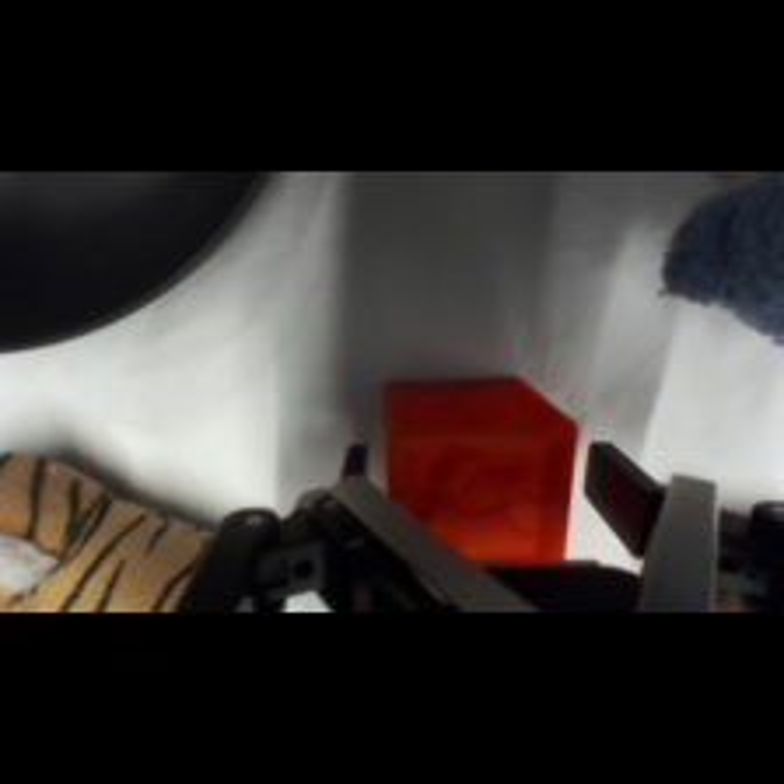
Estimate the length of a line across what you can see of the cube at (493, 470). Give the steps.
Actual size ≈ 5.6 cm
Endpoints: (386, 470), (572, 470)
Size in pixels = 572 − 386 = 186 px
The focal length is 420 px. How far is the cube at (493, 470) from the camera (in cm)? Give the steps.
Depth = focal length × actual size ÷ size in pixels = 420 × 5.6 ÷ 186 = 12.6 cm
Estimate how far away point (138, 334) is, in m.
0.159
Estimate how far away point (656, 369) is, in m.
0.172
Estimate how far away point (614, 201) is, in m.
0.152
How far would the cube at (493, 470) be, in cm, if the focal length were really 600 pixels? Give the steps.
Depth = focal length × actual size ÷ size in pixels = 600 × 5.6 ÷ 186 = 18.1 cm
